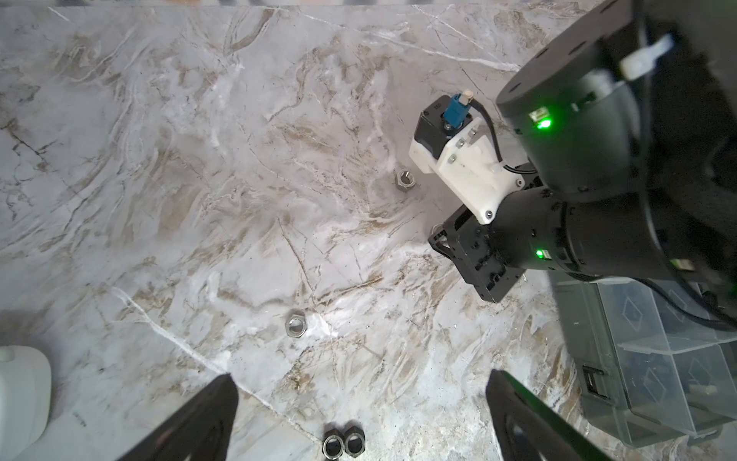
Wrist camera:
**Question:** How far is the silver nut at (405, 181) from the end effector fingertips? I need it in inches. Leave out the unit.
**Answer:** 11

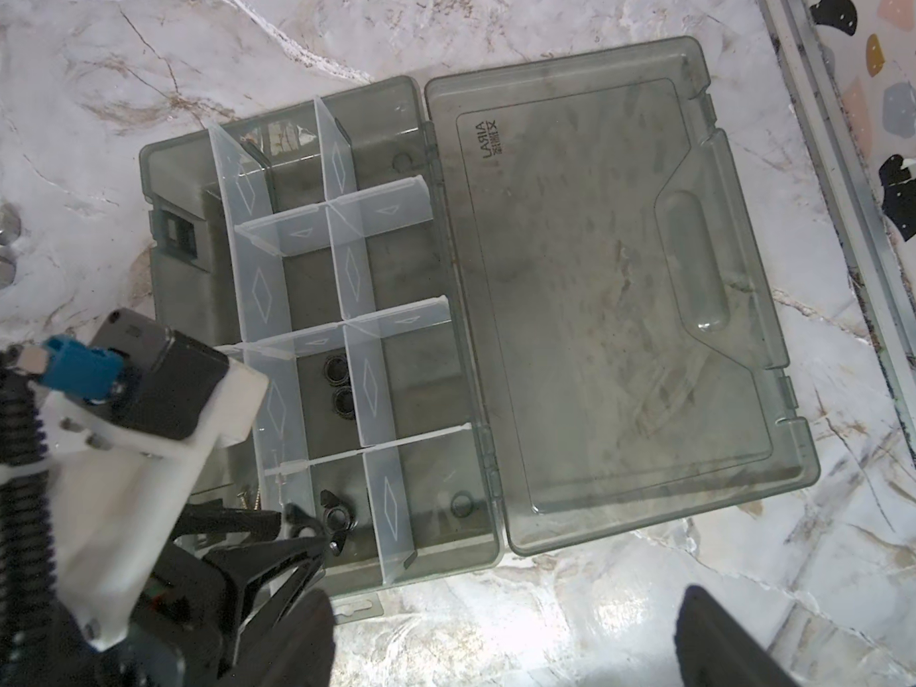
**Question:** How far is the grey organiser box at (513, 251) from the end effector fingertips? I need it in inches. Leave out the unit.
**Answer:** 10

